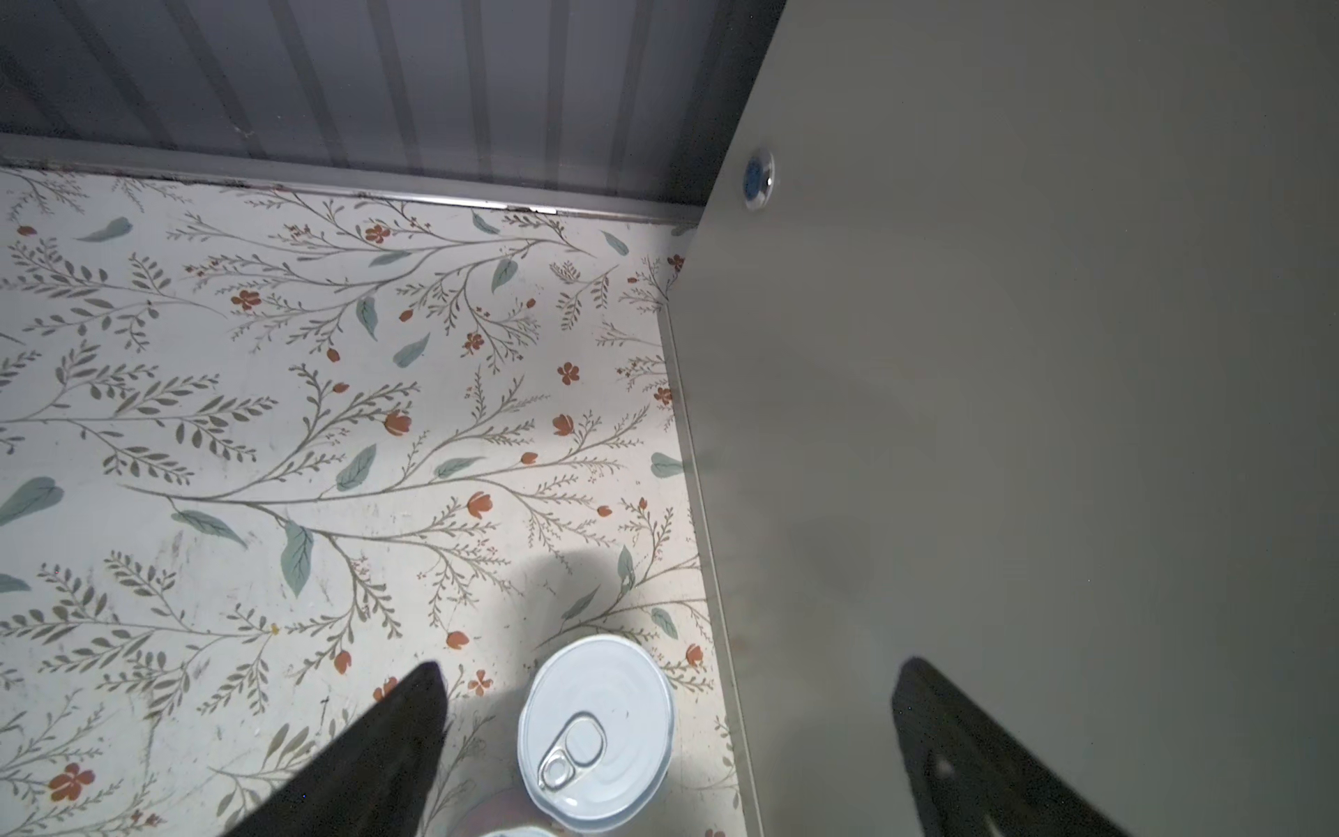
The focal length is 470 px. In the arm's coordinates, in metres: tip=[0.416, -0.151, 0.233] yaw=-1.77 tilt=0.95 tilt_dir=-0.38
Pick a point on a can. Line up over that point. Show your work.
Can: at (597, 713)
Where the gripper would land: (586, 680)
Offset right in the image ≈ 0.007 m
Offset up in the image ≈ -0.013 m
Image right, in the arm's axes = (cos(yaw), sin(yaw)) = (cos(-1.77), sin(-1.77)) = (-0.198, -0.980)
Image up, in the arm's axes = (-sin(yaw), cos(yaw)) = (0.980, -0.198)
Move = offset right × image right + offset up × image up = 0.007 × (-0.198, -0.980) + (-0.013) × (0.980, -0.198) = (-0.014, -0.004) m
New position = tip + move = (0.416, -0.151) + (-0.014, -0.004) = (0.402, -0.155) m
Length of the move = √((-0.014)² + (-0.004)²) = 0.015 m
Lined up before moving (within 0.02 m)? 0.015 < 0.02, so yes
